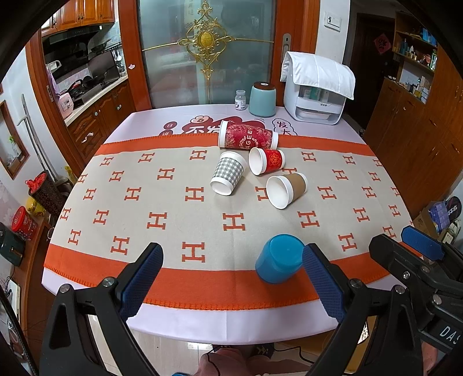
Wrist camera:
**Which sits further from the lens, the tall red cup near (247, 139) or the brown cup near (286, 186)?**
The tall red cup is the more distant one.

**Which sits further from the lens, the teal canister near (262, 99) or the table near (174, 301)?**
The teal canister is the more distant one.

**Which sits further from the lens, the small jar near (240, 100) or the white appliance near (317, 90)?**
The small jar is the more distant one.

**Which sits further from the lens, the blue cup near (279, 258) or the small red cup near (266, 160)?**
The small red cup is the more distant one.

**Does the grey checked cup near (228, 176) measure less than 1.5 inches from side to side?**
nope

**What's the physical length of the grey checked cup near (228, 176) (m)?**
About 0.105 metres, I think.

